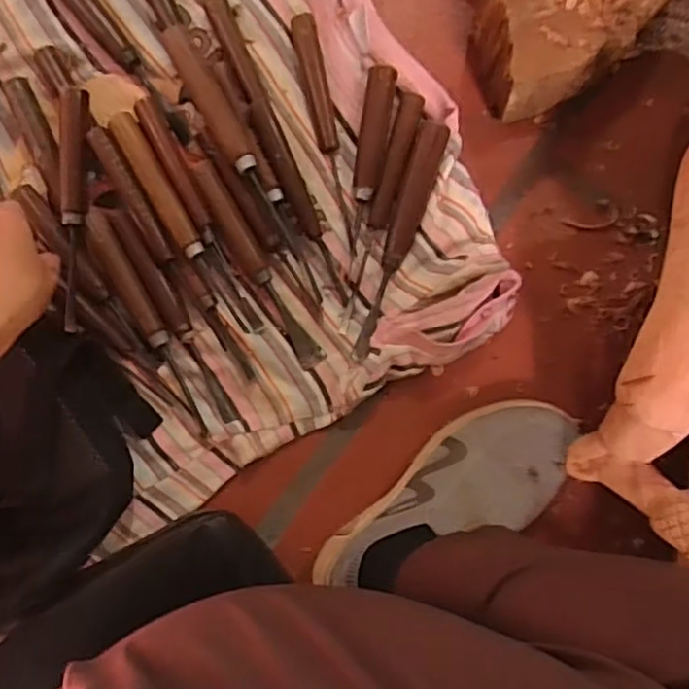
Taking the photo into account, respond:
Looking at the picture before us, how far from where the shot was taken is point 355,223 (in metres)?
0.553

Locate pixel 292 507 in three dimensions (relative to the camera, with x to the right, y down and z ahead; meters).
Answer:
(-0.042, 0.133, 0.535)

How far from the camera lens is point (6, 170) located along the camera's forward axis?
1.785 ft

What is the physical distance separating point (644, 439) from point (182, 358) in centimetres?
34.1

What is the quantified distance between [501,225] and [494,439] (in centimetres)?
18.2

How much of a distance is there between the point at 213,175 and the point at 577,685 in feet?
1.442

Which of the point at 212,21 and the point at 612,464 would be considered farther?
the point at 212,21

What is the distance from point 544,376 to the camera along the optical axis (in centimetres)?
56.5

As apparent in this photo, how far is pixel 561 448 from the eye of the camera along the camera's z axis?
0.510 meters

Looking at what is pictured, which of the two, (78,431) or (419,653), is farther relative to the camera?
(78,431)

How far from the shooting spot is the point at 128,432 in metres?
0.523

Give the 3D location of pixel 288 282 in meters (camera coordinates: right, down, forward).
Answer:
(-0.046, -0.049, 0.542)

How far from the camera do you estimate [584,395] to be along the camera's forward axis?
56.4 centimetres

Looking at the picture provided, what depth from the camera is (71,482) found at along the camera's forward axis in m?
0.465

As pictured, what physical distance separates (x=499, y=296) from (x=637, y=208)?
0.493 feet

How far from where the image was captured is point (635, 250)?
1.922 ft

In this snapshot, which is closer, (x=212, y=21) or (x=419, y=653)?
(x=419, y=653)

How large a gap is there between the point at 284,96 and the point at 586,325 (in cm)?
30.9

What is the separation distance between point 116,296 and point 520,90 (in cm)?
34.1

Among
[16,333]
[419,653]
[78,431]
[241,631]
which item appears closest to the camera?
[419,653]

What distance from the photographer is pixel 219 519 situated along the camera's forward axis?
17.70 inches

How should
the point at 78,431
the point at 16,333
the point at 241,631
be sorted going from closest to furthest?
the point at 241,631
the point at 16,333
the point at 78,431

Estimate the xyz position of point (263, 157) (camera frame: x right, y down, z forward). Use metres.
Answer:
(-0.065, -0.145, 0.541)
